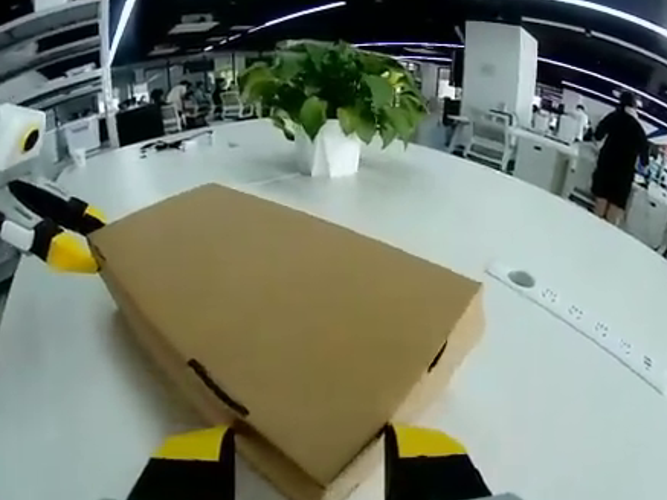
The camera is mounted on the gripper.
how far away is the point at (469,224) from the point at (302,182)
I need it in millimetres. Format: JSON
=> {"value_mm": 335}
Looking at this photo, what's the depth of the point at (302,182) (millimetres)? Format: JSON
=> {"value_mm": 648}
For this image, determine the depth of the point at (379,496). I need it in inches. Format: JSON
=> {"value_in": 5.8}
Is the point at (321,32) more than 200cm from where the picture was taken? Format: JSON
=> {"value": true}
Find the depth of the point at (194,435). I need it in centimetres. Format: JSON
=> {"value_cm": 8.6}
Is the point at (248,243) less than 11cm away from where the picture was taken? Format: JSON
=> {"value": false}
